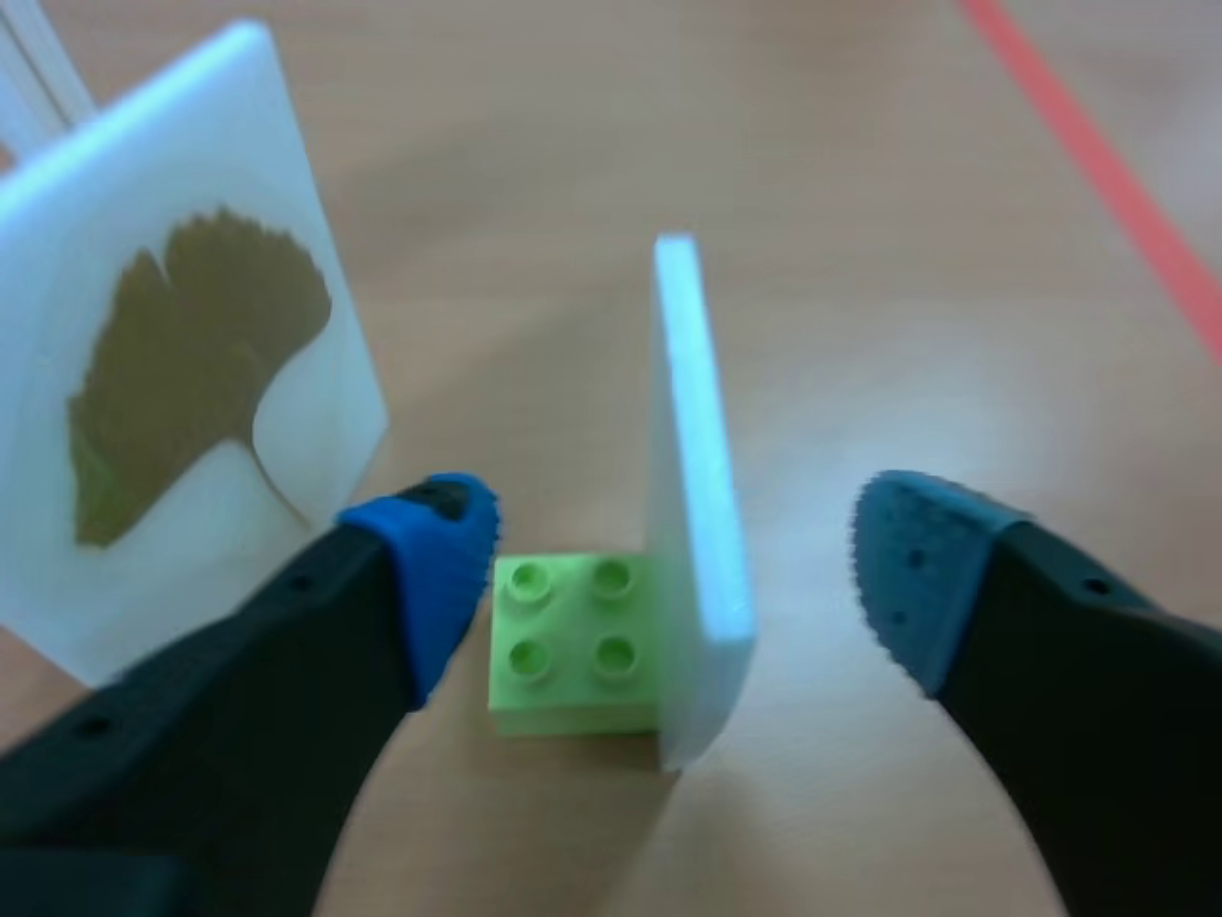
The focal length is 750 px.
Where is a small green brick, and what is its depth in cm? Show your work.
Pixel: (575, 640)
Opposite edges: (573, 554), (573, 734)
Apparent size = 734 - 554 = 180 px
Actual size: about 3.5 cm
Depth = focal length * actual size / apparent size = 750 * 3.5 / 180 = 14.6 cm
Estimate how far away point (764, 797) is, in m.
0.150
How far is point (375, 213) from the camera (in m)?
0.239
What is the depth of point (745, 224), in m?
0.247
